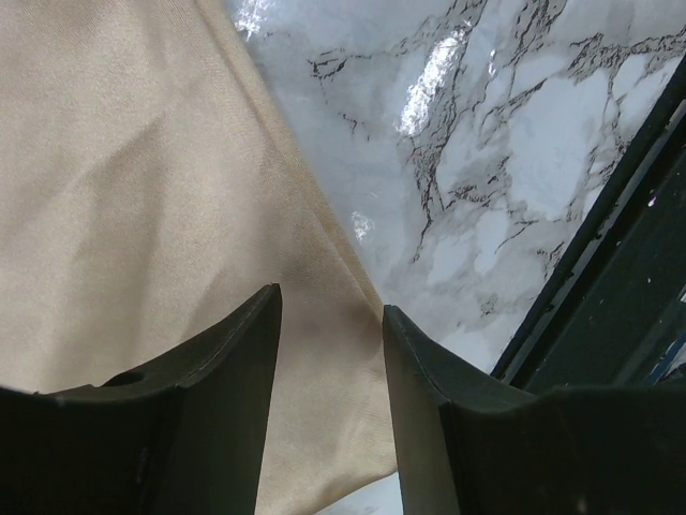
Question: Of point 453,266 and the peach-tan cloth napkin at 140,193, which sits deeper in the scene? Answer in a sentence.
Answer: It would be point 453,266.

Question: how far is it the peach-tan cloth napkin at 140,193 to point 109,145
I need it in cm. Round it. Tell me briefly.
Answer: Somewhere around 2 centimetres.

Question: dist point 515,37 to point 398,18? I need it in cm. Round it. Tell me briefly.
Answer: Approximately 4 centimetres.

